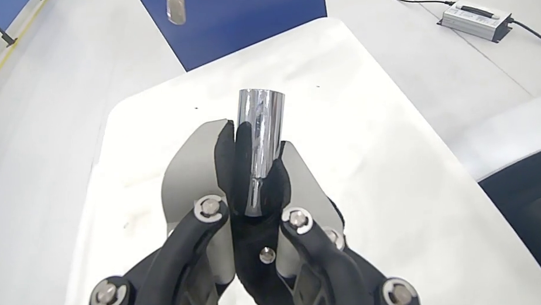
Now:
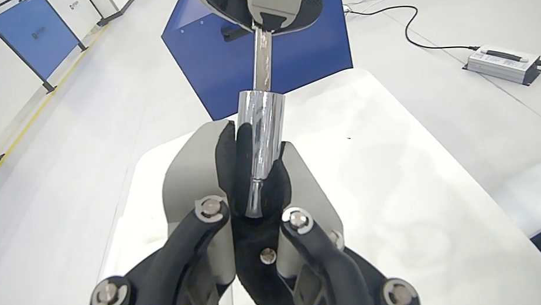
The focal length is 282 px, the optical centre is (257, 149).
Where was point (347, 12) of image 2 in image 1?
out of view
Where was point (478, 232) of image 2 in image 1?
[426, 169]
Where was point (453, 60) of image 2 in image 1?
[429, 15]
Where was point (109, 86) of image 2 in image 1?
[74, 38]
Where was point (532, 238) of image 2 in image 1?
[481, 181]
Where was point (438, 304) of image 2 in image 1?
[386, 230]
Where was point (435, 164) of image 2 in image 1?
[395, 110]
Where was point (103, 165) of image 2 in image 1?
[75, 122]
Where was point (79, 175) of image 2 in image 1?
[50, 132]
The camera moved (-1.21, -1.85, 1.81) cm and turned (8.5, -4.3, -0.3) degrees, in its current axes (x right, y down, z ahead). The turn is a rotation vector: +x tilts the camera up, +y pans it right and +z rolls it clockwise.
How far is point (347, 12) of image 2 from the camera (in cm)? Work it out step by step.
In image 1: out of view, so can't triangulate
Depth ≈ 223.1 cm
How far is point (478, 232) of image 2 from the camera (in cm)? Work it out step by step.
In image 1: (426, 169)
Lens distortion: too large to triangulate
Depth ≈ 32.5 cm
